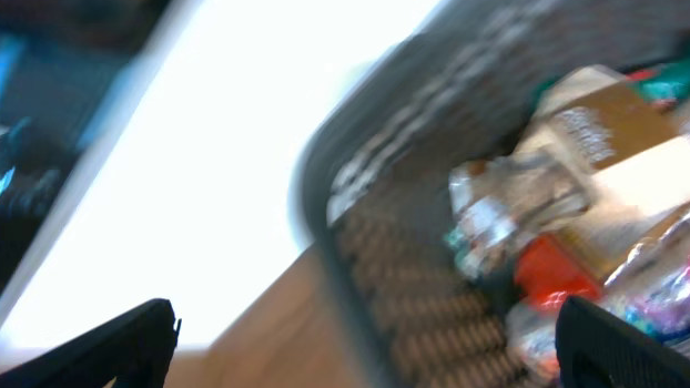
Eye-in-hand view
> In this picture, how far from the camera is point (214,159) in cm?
Estimated at 45.1 cm.
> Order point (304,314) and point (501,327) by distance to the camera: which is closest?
Point (501,327), by the look of it.
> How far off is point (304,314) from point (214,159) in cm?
That's roughly 34.5 cm.
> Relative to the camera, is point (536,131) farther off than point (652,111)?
Yes.
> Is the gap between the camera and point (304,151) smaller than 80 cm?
Yes.
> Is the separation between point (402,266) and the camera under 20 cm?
No.
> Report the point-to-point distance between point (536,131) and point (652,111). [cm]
About 9.0 cm.
